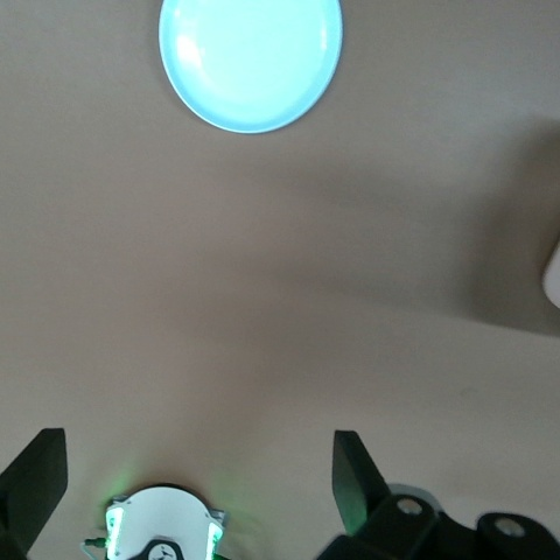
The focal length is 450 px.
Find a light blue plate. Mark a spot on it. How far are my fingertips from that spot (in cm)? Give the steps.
Where the fingertips would meet: pixel (199, 455), depth ≈ 16.4 cm
Light blue plate: pixel (249, 63), depth ≈ 48.0 cm
Forward = object depth − fingertip depth = 48.0 − 16.4 = 31.6 cm
Right of the fingertips ≈ 3.3 cm
Down from the fingertips ≈ -29.8 cm
Straight-line distance = √(forward² + right² + down²) = √(31.6² + 3.3² + (-29.8)²) = 43.6 cm
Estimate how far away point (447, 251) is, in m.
0.566
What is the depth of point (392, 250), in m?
0.566
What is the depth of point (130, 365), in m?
0.631
